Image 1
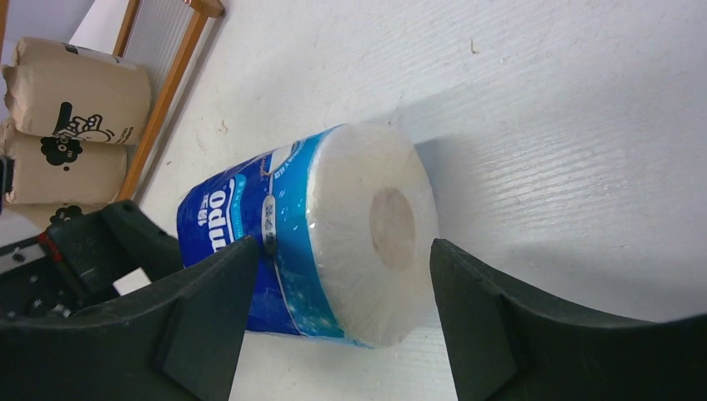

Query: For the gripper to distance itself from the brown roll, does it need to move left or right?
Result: right
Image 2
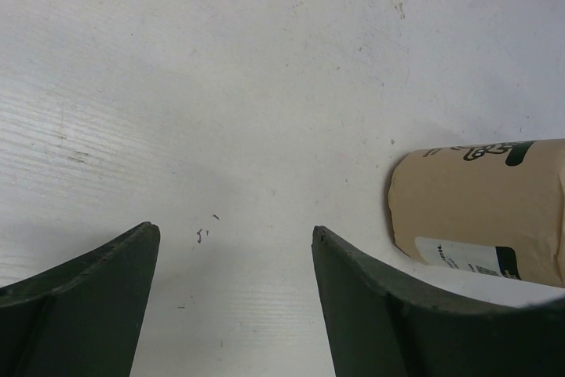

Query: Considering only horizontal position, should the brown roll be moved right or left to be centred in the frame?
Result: left
